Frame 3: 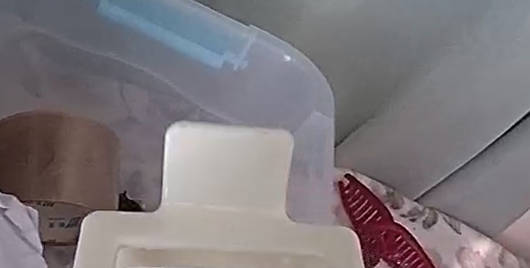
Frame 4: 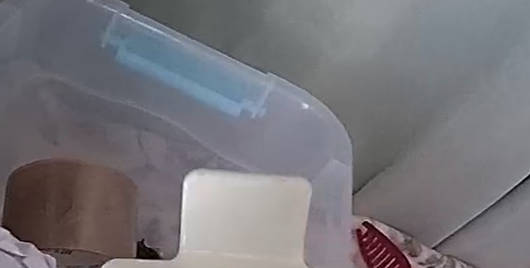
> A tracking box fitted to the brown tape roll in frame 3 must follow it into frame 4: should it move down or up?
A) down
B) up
A
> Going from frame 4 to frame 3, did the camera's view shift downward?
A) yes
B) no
A
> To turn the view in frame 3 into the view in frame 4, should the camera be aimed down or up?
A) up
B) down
A
